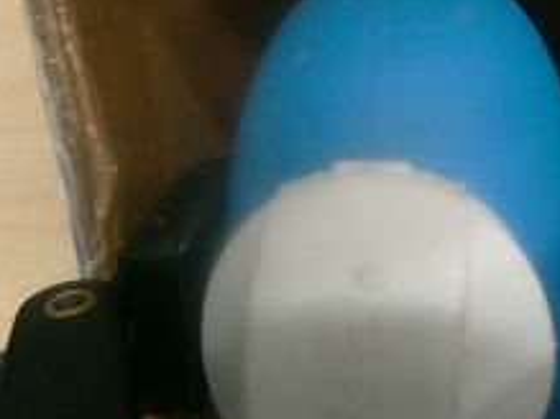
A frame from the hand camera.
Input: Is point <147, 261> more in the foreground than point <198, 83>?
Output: Yep.
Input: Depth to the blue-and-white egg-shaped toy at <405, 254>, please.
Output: 0.059 metres.
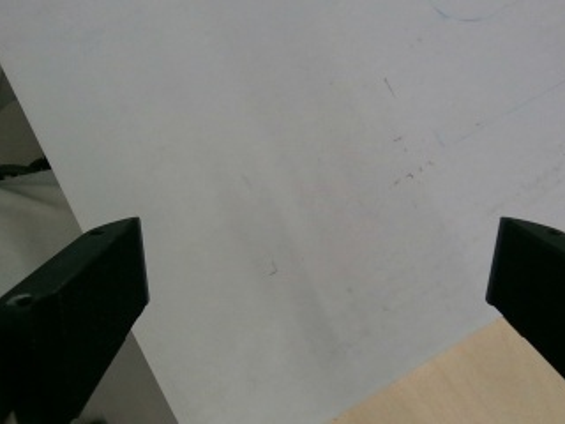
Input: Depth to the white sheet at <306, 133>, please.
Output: 0.271 metres.
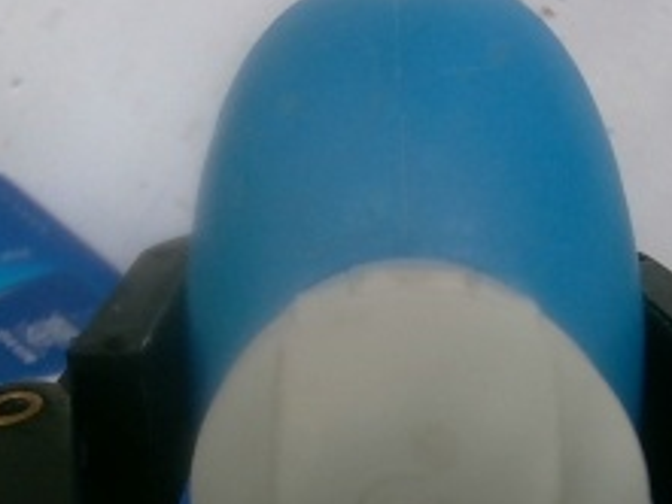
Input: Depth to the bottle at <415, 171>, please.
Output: 0.072 metres.
